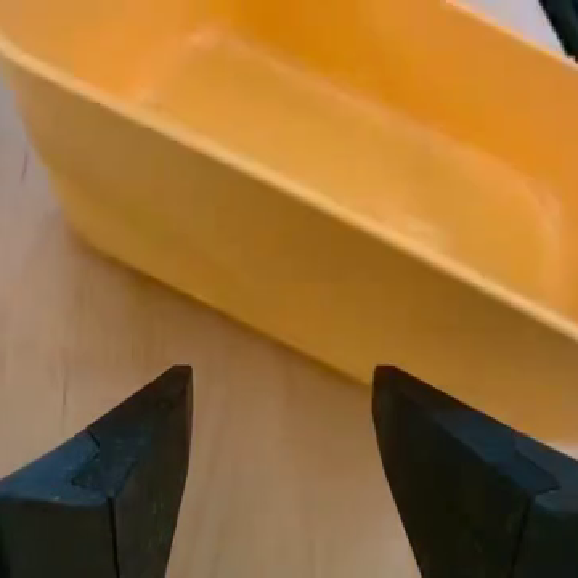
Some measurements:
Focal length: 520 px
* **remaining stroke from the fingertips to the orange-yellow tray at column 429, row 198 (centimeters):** 10.7
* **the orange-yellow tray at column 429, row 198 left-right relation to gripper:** right
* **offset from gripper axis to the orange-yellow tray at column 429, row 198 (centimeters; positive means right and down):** [6.6, -2.2]
